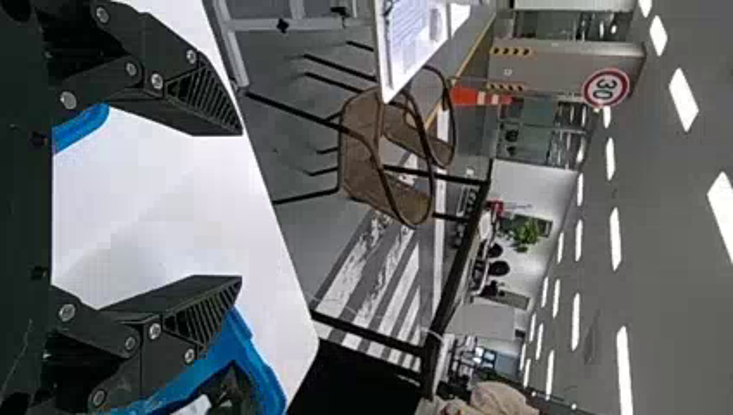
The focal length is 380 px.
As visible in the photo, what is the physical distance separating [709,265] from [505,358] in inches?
297.88

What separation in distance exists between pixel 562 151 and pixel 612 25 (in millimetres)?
3241

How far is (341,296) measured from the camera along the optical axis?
9.476 ft

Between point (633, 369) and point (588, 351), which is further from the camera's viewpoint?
point (588, 351)

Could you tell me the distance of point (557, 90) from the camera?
294.11 inches

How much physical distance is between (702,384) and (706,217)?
1496mm

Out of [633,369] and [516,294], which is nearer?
[633,369]

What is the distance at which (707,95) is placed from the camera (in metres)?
3.92

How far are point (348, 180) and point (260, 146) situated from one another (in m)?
0.43

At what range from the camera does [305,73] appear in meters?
1.92

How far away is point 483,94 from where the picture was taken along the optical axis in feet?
15.18

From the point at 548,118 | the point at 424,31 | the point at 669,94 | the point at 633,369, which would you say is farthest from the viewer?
the point at 548,118

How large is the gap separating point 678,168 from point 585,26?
5.87m

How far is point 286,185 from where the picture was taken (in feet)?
6.34

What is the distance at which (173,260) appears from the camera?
0.45 metres

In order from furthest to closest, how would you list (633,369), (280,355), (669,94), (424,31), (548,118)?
(548,118) > (669,94) > (633,369) > (424,31) > (280,355)

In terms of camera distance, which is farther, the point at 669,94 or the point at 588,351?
the point at 588,351

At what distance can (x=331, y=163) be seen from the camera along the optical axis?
92.02 inches

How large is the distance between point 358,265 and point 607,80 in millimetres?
3524

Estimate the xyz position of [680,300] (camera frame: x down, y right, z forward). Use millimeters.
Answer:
(927, 3086, 3648)

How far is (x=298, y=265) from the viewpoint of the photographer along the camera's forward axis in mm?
2220

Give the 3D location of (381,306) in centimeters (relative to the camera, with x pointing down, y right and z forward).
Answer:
(104.6, 14.8, 387.6)

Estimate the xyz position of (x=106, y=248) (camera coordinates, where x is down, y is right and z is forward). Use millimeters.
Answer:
(42, -258, 367)
